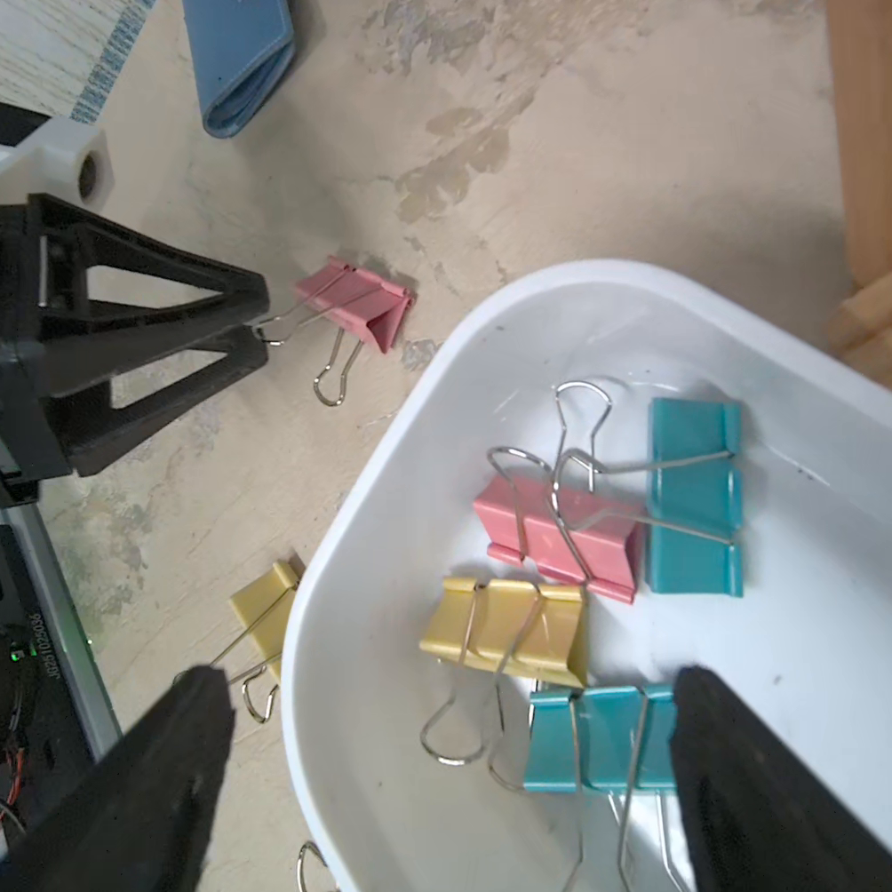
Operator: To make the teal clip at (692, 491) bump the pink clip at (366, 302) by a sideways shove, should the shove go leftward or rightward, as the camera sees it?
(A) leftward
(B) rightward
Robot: (A) leftward
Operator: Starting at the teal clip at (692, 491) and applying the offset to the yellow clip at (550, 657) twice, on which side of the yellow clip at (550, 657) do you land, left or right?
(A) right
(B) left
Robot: (B) left
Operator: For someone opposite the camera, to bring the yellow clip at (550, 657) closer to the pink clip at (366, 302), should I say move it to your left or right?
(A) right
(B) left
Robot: (A) right
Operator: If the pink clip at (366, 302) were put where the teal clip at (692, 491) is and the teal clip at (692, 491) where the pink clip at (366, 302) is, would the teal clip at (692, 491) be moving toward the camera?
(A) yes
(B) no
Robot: (B) no
